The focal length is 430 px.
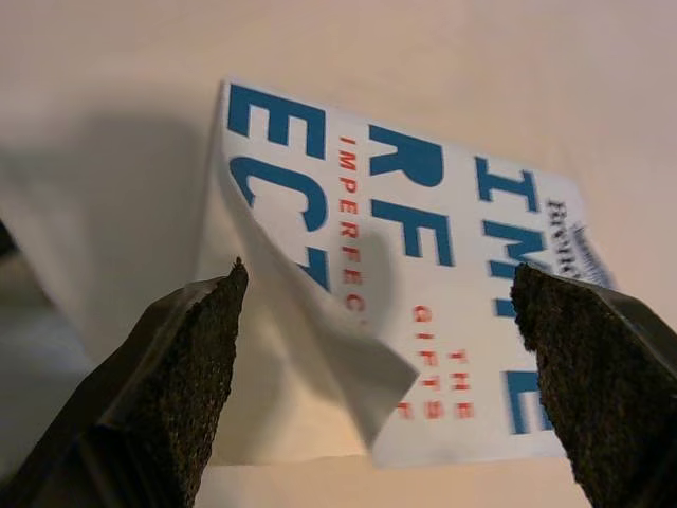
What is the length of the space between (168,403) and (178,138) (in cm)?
10.6

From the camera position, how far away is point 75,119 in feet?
0.451

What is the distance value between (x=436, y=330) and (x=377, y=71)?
0.361 ft

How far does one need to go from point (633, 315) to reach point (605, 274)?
0.171 m

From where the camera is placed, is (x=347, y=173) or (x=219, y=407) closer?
(x=219, y=407)

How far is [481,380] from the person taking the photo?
150 mm

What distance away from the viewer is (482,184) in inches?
7.54

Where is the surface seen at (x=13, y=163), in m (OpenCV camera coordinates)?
(-0.103, -0.028, 0.133)

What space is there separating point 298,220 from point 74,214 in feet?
0.234

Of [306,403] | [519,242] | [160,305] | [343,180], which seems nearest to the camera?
[160,305]

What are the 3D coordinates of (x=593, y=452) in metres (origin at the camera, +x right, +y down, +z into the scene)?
(0.044, 0.035, 0.073)

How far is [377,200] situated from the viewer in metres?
0.159

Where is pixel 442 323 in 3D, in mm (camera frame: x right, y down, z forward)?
(37, 26, 152)

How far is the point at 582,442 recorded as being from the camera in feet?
0.250

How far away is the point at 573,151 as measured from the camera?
227 mm

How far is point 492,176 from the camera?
0.644ft

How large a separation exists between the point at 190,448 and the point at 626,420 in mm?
72

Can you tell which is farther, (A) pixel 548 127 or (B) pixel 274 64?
(A) pixel 548 127

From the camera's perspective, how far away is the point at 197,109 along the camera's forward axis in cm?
14.9

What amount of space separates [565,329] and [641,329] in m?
0.017

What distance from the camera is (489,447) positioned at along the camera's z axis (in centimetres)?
14.1

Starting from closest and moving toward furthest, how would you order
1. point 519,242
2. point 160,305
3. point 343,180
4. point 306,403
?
point 160,305 < point 306,403 < point 343,180 < point 519,242

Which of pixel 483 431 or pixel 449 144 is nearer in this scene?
pixel 483 431
